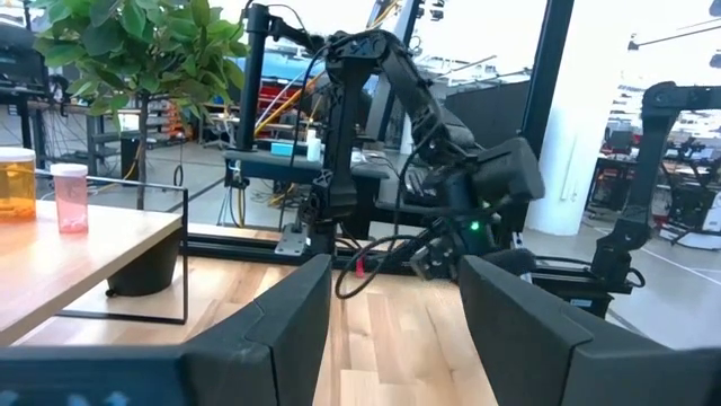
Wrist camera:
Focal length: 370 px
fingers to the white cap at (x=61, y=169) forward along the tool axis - 22.5 centimetres
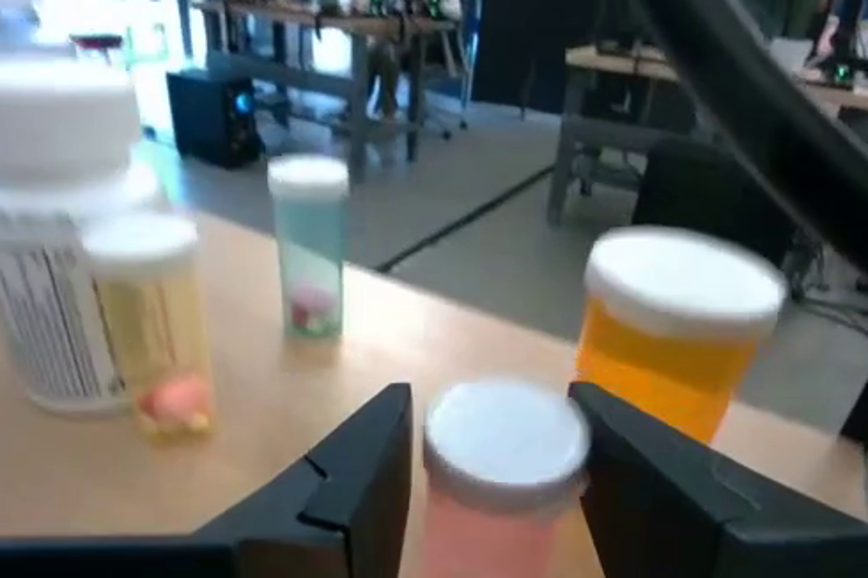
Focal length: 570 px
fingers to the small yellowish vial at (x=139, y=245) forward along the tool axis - 3.4 centimetres
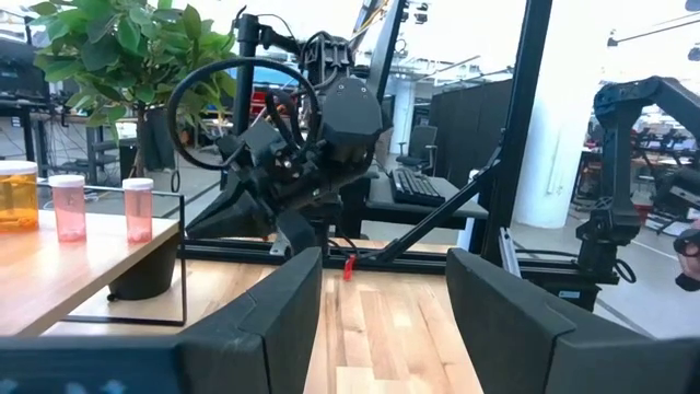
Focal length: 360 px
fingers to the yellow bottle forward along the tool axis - 23.2 centimetres
